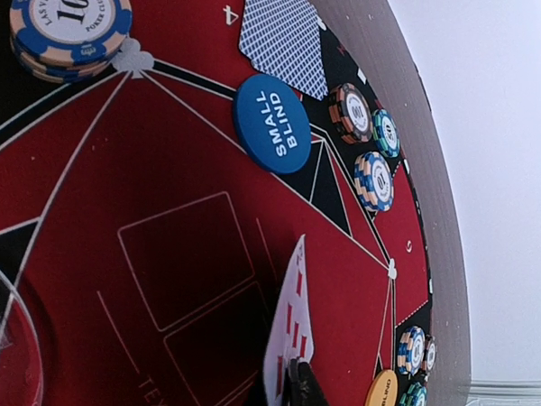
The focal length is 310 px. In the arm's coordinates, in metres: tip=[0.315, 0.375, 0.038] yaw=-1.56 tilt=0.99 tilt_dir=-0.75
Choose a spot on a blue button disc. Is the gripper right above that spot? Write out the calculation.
Blue button disc: at (270, 115)
Spot straight below the gripper: (243, 362)
Offset right in the image ~ 0.008 m
Offset up in the image ~ 0.103 m
Image right, in the arm's axes = (cos(yaw), sin(yaw)) = (cos(-1.56), sin(-1.56)) = (0.011, -1.000)
Image up, in the arm's axes = (-sin(yaw), cos(yaw)) = (1.000, 0.011)
Move = offset right * image right + offset up * image up = 0.008 * (0.011, -1.000) + 0.103 * (1.000, 0.011) = (0.103, -0.007) m
Target = tip + move = (0.315, 0.375) + (0.103, -0.007) = (0.418, 0.368) m
Distance to move = sqrt(0.103**2 + (-0.007)**2) = 0.103 m
Lined up (within 0.02 m)? 0.103 >= 0.02, so no
